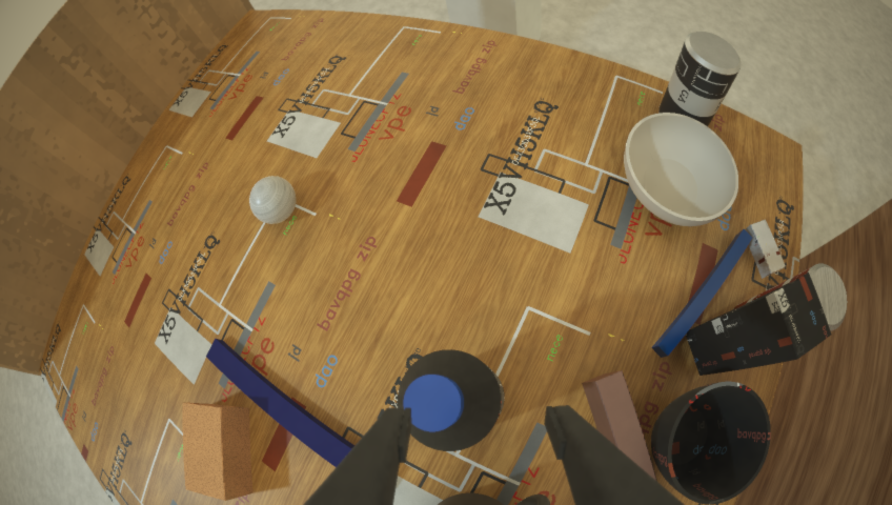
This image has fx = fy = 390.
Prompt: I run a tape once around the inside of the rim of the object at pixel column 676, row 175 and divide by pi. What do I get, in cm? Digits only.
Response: 12.2

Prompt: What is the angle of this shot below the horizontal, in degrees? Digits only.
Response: 68

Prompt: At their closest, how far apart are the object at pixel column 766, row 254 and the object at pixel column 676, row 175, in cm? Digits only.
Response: 4.1

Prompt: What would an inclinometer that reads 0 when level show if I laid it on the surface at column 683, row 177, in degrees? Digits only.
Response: 0

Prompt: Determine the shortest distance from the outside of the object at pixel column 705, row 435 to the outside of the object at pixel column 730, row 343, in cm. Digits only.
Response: 1.2

